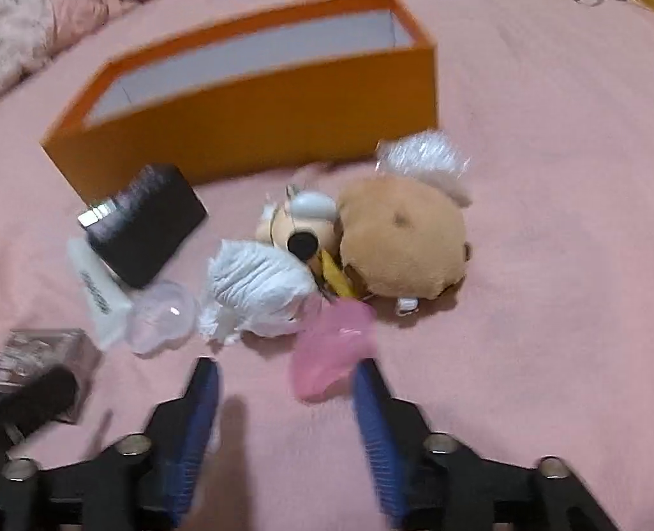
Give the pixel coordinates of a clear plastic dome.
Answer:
[161,319]

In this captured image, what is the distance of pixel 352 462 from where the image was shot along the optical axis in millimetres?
116

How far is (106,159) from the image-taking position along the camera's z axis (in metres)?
0.21

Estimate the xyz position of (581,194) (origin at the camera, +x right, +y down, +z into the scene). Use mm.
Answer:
(132, -37, 170)

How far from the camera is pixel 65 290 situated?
0.19 m

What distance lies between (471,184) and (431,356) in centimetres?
9.6

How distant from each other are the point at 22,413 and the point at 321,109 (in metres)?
0.19

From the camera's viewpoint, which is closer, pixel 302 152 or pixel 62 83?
pixel 302 152

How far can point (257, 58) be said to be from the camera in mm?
281

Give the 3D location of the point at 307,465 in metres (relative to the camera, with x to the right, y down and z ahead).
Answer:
(-0.005, 0.066, 0.118)

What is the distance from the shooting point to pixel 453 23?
0.34 meters

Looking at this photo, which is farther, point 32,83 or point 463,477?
point 32,83

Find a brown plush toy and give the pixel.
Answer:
(401, 239)

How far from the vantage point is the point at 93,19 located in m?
0.80

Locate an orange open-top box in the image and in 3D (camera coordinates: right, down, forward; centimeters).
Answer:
[260,130], at (-3.5, -7.3, 20.1)

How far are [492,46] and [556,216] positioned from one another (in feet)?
0.70

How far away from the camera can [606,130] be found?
0.20 m

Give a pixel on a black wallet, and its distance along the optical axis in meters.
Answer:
(148, 226), 0.178 meters

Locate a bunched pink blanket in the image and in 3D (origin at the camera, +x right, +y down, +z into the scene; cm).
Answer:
(81,3), at (-65.6, -74.7, 75.6)

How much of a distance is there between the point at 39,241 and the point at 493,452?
296 mm

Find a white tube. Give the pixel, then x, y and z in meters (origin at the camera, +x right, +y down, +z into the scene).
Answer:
(97,290), at (-0.116, 0.013, 0.176)

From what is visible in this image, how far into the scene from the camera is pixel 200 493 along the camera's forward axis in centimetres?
11.4

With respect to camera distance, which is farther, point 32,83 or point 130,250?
point 32,83
